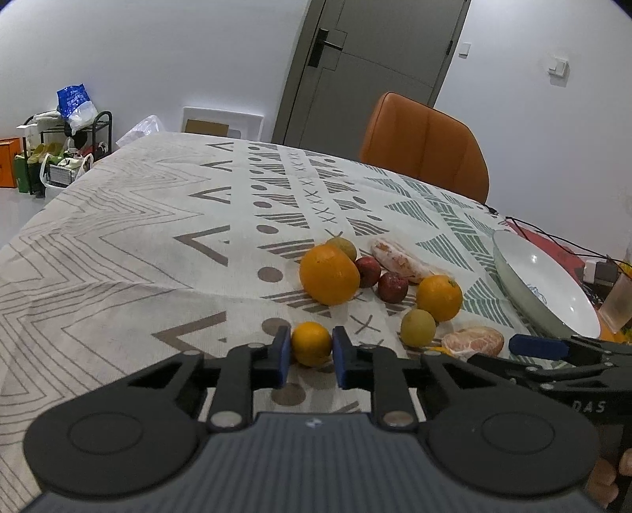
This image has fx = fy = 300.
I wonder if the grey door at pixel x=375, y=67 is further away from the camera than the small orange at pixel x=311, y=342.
Yes
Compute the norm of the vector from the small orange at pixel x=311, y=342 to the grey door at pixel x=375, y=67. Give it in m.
1.693 m
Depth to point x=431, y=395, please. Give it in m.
0.079 m
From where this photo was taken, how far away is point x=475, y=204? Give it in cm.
54.0 cm
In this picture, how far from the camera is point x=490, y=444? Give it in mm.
45 mm
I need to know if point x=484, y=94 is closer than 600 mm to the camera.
No
